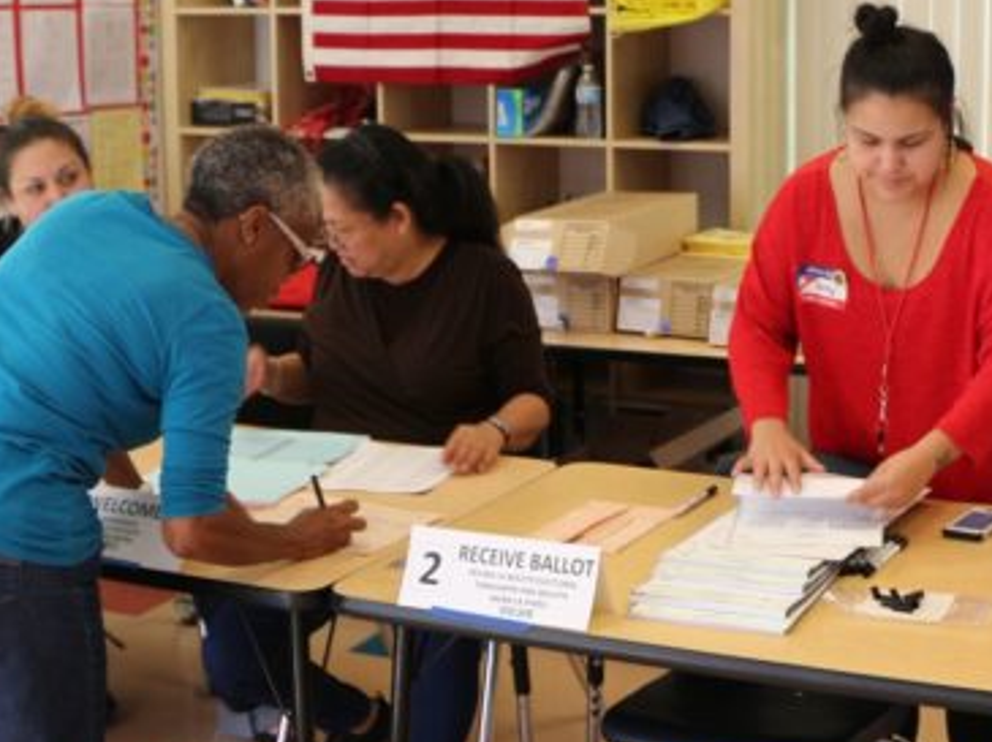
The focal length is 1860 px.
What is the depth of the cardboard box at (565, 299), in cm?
441.4
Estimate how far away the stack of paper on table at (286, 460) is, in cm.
288.7
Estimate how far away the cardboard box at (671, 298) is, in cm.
433.6
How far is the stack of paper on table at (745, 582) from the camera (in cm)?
225.0
